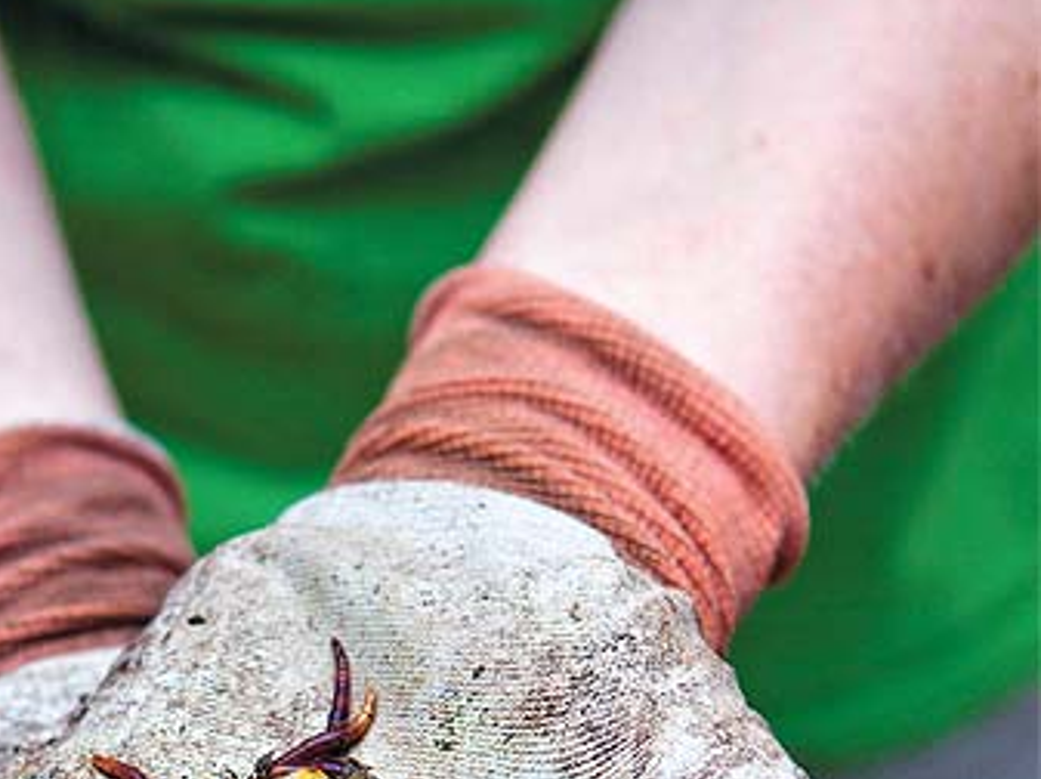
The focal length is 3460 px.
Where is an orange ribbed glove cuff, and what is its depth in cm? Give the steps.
Pixel: (588, 437)
Endpoints: (415, 344), (804, 542)
Apparent size = √((804 - 415)² + (542 - 344)²) = 436 px
Actual size ≈ 6.8 cm
Depth = focal length · actual size / apparent size = 3460 · 6.8 / 436 = 54.0 cm
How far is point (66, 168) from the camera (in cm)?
65.0
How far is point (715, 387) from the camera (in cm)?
54.0
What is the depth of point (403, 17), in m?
0.612
